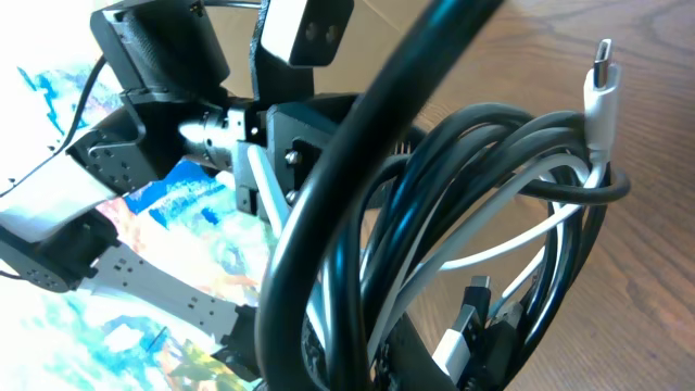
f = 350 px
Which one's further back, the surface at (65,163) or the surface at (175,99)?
the surface at (65,163)
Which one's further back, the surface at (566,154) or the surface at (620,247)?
the surface at (620,247)
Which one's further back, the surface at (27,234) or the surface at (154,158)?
the surface at (27,234)
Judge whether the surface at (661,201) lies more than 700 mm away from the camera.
no
